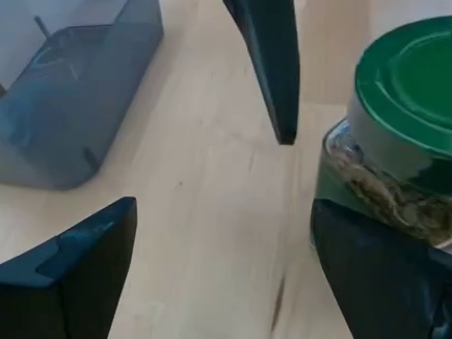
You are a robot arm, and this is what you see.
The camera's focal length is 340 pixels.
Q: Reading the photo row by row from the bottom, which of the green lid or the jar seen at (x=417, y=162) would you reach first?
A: the jar
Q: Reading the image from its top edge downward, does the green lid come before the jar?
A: yes
